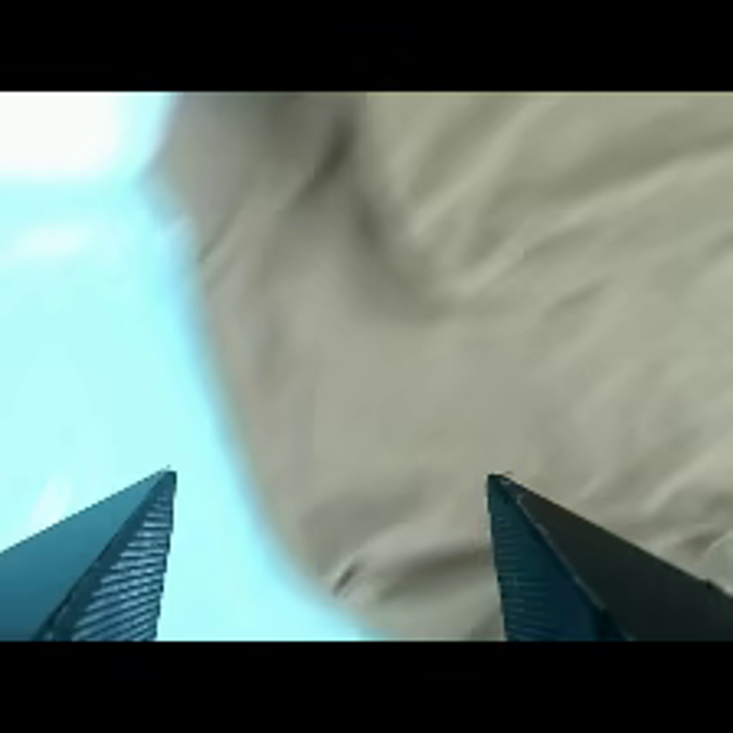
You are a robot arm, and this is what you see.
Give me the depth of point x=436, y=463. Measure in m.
Approximately 0.295 m.
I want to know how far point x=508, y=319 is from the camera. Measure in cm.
Maybe 26.3 cm.
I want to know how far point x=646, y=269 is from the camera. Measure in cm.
The camera is 26.8 cm from point x=646, y=269.
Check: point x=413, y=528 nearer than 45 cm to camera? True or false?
True
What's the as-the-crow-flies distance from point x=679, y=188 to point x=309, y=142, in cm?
They're about 12.4 cm apart.
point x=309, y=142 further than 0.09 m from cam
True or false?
True
